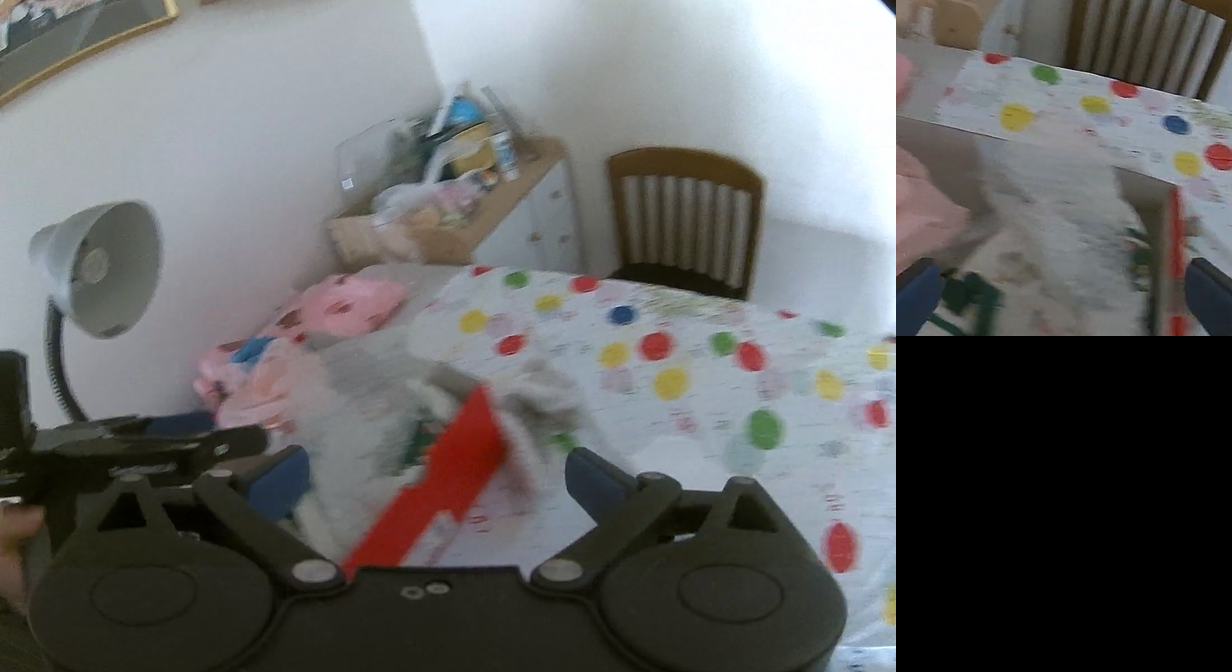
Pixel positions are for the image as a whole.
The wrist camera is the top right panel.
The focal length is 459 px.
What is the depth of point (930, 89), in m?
0.538
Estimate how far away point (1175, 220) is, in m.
0.306
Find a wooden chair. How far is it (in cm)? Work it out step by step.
Pixel: (1153, 30)
Edges: (1071, 5), (1231, 44)
Span in pixels = √((1231 - 1071)² + (44 - 5)²) = 165 px
Real span ≈ 42.9 cm
Depth = focal length · real span / span in pixels = 459 · 42.9 / 165 = 119.3 cm
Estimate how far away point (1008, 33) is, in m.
0.965
